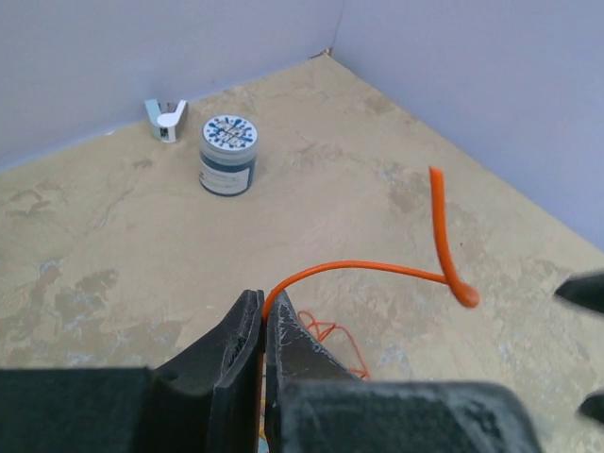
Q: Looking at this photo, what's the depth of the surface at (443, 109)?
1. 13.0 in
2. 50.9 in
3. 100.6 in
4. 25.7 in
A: 4
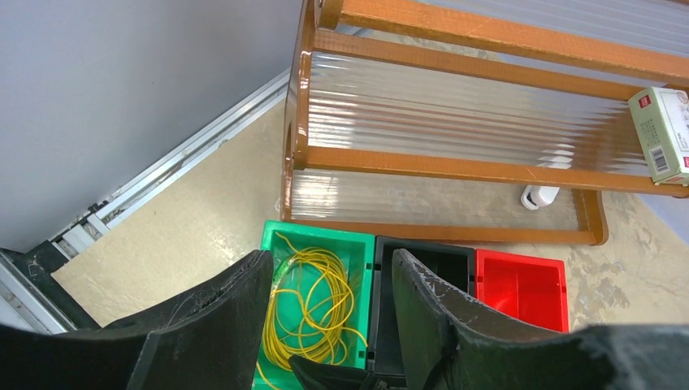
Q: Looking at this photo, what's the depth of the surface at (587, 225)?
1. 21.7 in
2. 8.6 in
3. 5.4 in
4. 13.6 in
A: 1
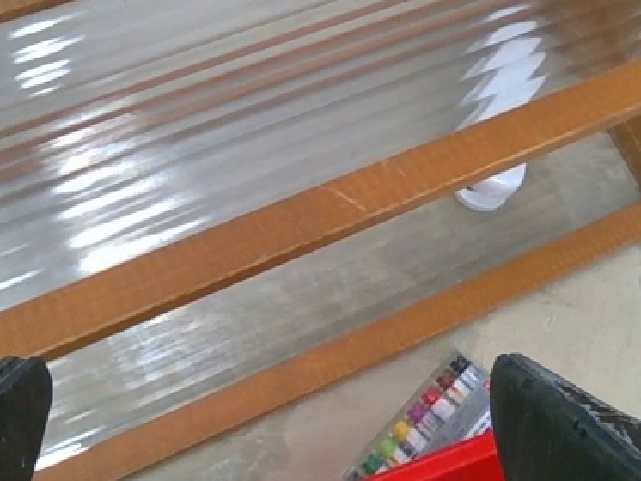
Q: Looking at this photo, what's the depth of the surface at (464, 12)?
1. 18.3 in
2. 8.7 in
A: 1
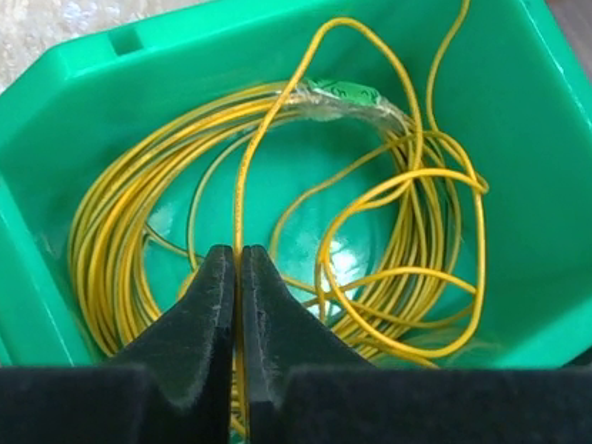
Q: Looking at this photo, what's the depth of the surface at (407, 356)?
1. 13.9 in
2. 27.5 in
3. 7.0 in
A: 3
